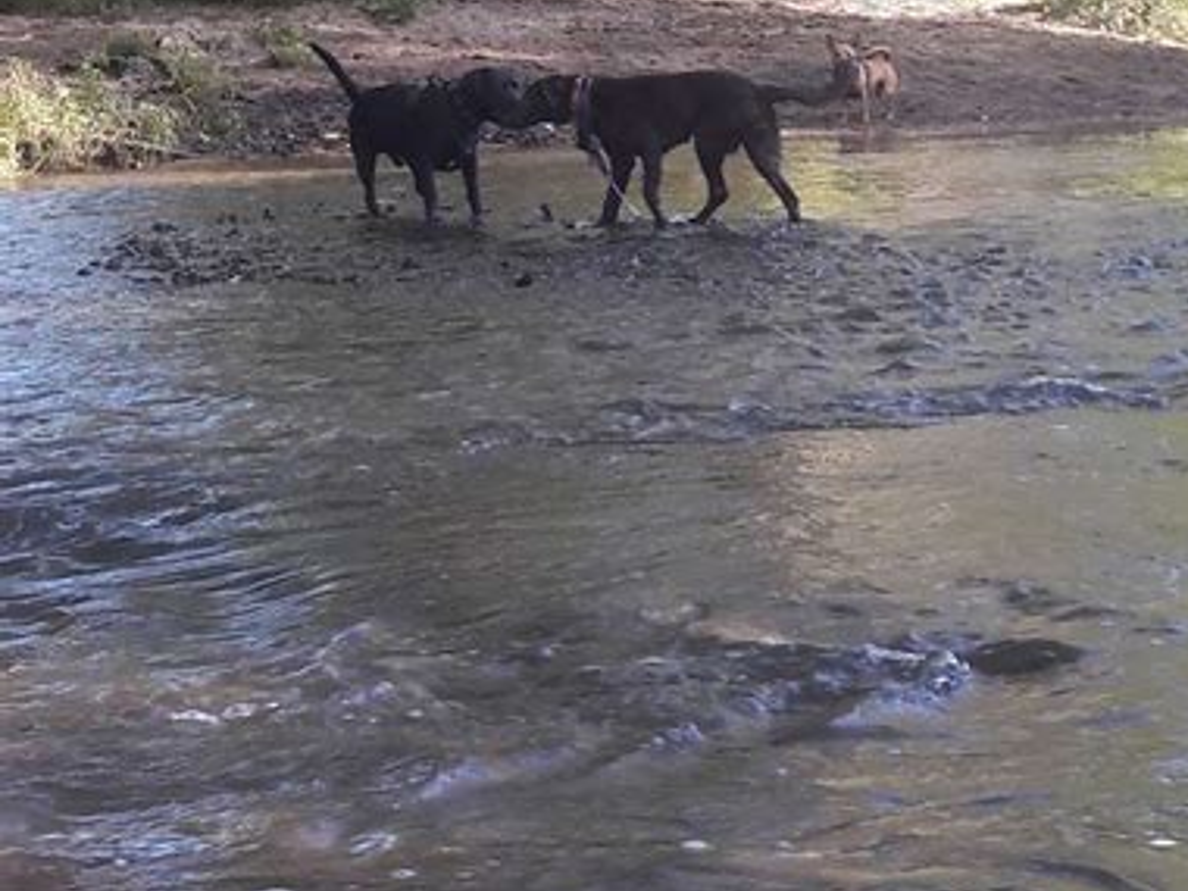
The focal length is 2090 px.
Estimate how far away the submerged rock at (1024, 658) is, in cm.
459.4
